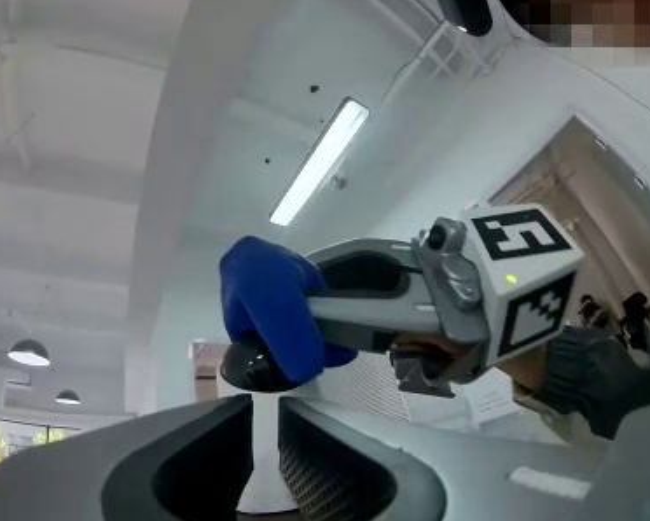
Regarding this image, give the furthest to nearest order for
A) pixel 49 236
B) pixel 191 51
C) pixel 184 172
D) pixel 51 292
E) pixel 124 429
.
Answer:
pixel 51 292 > pixel 49 236 > pixel 184 172 > pixel 191 51 > pixel 124 429

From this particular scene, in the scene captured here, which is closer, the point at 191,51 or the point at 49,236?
the point at 191,51

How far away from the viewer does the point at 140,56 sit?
1.376m

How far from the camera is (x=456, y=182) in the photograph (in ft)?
7.280

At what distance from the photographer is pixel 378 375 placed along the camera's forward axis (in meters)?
2.468

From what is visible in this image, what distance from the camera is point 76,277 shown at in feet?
8.184

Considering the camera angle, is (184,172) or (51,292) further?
(51,292)

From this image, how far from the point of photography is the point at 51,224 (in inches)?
76.07

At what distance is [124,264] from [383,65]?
365.4 centimetres

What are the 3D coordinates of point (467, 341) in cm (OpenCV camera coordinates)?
(8.5, 4.6, 14.7)

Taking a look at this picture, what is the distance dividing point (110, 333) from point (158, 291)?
10.771ft

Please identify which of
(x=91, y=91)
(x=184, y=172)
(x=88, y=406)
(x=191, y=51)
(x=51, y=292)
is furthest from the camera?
(x=88, y=406)

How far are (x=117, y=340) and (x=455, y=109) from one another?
5529 mm

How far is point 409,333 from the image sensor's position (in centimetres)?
15.9

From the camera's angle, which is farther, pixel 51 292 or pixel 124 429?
pixel 51 292

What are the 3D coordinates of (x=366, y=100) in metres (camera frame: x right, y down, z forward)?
(0.449, -1.572, 2.433)

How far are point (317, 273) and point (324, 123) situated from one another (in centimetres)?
271.9

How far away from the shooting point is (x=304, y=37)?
180.1 centimetres

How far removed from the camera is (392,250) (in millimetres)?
216

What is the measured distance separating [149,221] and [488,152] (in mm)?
2458

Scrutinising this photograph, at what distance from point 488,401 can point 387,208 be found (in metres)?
1.945

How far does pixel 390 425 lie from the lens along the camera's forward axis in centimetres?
8.1

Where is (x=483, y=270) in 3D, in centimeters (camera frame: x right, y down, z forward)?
(9.9, 0.5, 15.9)
